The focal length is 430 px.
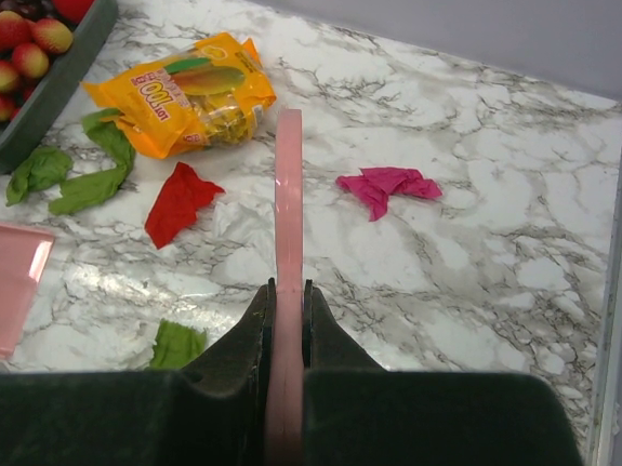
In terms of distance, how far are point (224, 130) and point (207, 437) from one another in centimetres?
47.4

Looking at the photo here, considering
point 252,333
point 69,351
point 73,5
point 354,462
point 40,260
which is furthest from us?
point 73,5

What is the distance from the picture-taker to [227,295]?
47.3 centimetres

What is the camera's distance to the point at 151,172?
20.76 inches

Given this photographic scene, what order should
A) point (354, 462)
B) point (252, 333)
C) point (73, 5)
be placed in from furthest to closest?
point (73, 5)
point (252, 333)
point (354, 462)

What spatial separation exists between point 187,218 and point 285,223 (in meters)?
0.369

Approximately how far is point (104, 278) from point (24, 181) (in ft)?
0.516

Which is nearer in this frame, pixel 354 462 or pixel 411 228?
pixel 354 462

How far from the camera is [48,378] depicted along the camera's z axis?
0.109 ft

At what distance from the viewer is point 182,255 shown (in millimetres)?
490

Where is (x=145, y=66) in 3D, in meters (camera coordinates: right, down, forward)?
(-0.195, -0.196, 0.501)

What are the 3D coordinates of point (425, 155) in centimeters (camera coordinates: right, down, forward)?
(14.4, -9.7, 53.4)

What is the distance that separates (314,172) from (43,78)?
0.338 metres

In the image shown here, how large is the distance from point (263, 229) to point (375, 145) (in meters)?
0.180

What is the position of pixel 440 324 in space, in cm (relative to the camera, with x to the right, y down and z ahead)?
(14.2, 10.0, 46.0)

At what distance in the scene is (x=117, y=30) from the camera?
60.8cm

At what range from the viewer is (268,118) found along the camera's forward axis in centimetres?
55.3

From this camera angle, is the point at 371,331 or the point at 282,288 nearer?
the point at 282,288

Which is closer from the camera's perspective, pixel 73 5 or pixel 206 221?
pixel 206 221

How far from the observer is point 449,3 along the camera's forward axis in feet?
1.715

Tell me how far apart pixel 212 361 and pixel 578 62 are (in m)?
0.626

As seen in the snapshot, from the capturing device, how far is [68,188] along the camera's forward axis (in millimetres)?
517

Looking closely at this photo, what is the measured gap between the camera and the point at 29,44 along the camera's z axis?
485 millimetres
